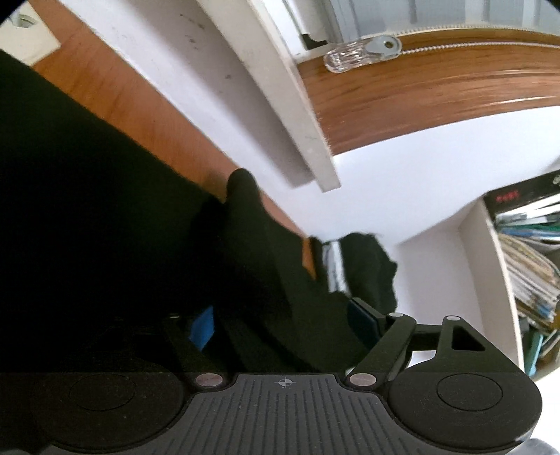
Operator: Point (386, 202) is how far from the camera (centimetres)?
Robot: Looks like 49.0 centimetres.
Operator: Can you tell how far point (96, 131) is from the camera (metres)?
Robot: About 0.100 metres.
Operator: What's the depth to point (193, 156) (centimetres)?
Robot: The depth is 22.6 centimetres.
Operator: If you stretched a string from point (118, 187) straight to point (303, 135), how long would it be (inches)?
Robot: That's roughly 6.7 inches.
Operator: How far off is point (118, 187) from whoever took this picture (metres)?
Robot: Point (118, 187) sits about 0.116 metres away.
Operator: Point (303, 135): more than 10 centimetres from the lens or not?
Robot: yes
